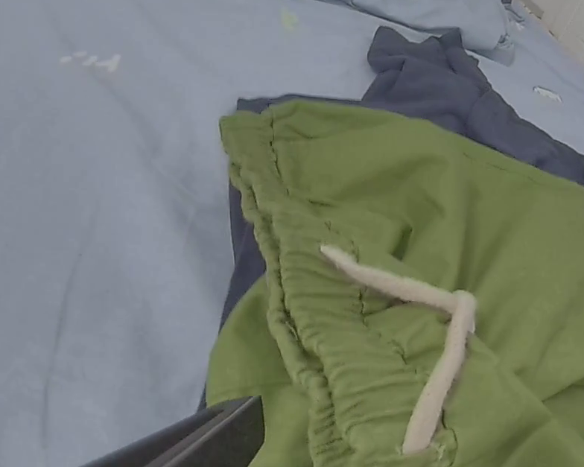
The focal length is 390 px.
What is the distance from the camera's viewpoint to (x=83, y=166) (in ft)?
0.760

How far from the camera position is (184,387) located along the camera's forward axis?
159 millimetres

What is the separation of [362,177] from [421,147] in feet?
0.129

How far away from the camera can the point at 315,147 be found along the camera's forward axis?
0.222 meters

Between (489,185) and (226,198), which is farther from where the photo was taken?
(226,198)

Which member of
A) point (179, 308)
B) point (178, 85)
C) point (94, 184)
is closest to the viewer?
point (179, 308)

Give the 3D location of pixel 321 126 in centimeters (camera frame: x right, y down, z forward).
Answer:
(1.6, -6.5, 23.5)

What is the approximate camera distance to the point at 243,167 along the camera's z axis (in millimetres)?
189

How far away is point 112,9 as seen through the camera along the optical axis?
38.1cm

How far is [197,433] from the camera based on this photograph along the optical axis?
7.9 cm

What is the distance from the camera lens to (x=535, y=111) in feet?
1.276

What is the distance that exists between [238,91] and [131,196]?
131mm

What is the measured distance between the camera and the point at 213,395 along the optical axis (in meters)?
0.141

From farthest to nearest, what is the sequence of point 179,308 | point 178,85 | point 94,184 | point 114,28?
point 114,28 → point 178,85 → point 94,184 → point 179,308

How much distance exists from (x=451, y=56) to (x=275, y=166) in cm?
32.0

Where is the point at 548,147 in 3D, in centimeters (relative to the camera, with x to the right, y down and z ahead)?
(24.2, -8.5, 31.0)

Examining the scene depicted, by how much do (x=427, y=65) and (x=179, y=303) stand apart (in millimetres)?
284

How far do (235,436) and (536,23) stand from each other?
0.989 metres

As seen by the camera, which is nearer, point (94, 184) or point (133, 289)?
point (133, 289)

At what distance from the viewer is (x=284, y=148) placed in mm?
217

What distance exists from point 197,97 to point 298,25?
0.646 feet

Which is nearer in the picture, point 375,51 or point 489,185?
point 489,185

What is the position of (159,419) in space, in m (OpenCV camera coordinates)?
(-0.055, 0.071, 0.149)
